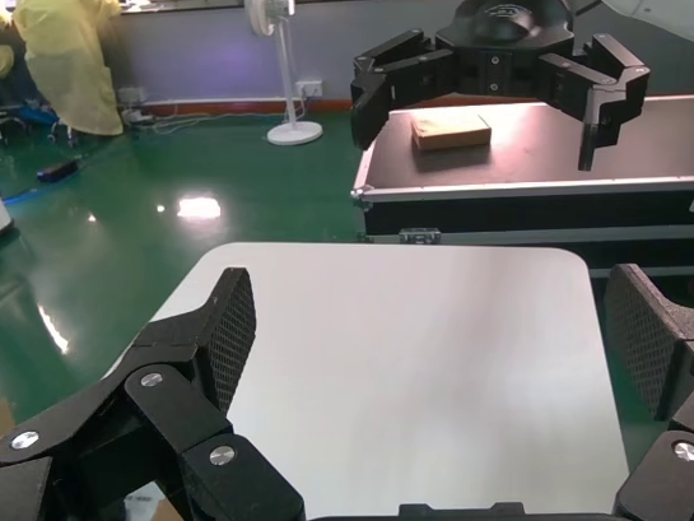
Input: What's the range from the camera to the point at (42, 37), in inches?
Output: about 147.1 in
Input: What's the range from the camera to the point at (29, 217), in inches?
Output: about 118.5 in
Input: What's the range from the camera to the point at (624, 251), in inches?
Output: about 69.4 in
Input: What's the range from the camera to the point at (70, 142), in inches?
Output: about 153.0 in
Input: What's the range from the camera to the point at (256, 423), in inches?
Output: about 24.4 in
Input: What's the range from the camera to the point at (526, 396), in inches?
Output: about 24.2 in
